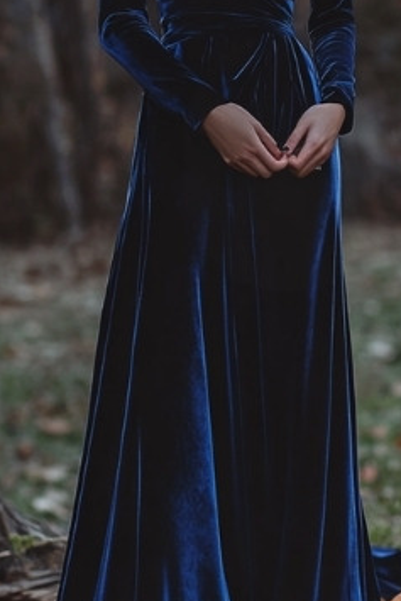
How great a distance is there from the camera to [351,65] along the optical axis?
352cm

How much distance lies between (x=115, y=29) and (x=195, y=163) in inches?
13.3

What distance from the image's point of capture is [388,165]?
613 inches

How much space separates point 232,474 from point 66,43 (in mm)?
12054

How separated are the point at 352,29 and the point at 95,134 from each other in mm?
11180

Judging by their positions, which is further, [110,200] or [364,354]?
[110,200]

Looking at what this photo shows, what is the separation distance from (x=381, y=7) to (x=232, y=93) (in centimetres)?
1514

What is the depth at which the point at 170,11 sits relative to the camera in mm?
3450

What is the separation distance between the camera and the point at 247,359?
3.45 meters

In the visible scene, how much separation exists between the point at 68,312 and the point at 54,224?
4101 millimetres

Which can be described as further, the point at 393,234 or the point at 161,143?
the point at 393,234

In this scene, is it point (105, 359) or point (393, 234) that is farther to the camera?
point (393, 234)

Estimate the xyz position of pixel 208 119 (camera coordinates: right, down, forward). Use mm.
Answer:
(17, -378, 3253)

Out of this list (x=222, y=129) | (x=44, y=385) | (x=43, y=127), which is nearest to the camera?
(x=222, y=129)

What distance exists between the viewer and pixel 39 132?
45.2 feet

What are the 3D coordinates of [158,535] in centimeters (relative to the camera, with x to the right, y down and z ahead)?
(-9, 50, 340)

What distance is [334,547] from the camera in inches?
137

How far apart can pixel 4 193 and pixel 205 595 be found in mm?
10599

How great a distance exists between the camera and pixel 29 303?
10.3m

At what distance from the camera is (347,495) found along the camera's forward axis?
3.50 meters

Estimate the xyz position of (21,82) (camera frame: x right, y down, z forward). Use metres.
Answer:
(-1.55, -1.88, 13.42)

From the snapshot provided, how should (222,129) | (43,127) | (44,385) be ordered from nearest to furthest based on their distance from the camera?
(222,129)
(44,385)
(43,127)

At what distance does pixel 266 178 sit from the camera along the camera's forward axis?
133 inches
